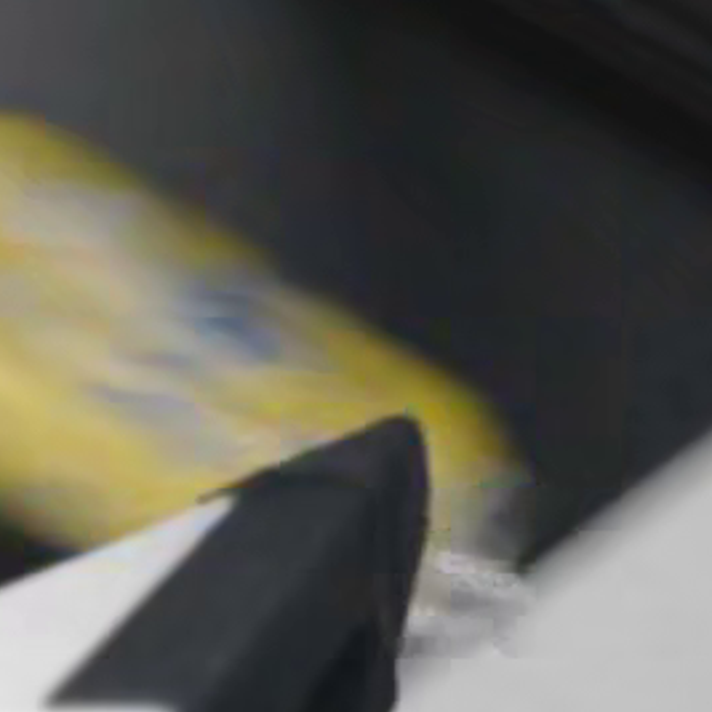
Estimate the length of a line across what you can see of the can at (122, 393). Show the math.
Real span ≈ 6.8 cm
Endpoints: (36, 534), (223, 230)
Span in the image = √((223 − 36)² + (534 − 230)²) = 357 px
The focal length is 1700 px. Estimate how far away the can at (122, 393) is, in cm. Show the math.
Distance = focal length × real span / span in the image = 1700 × 6.8 / 357 = 32.4 cm
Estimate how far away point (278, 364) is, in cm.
30.3
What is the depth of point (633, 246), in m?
0.40
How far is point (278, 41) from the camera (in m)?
0.41
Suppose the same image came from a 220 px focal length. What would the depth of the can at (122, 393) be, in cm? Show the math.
Distance = focal length × real span / span in the image = 220 × 6.8 / 357 = 4.2 cm
